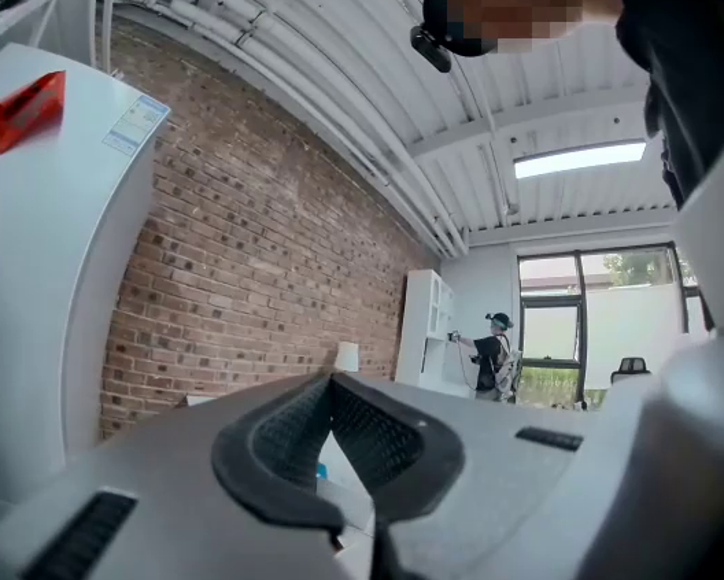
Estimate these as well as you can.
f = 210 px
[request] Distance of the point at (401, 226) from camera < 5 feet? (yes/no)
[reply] No.
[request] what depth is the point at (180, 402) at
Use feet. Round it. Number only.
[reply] 2
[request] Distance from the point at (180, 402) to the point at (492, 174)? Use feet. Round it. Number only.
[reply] 10
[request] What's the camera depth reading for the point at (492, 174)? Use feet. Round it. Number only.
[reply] 6
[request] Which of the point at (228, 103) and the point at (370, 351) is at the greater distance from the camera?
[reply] point at (370, 351)
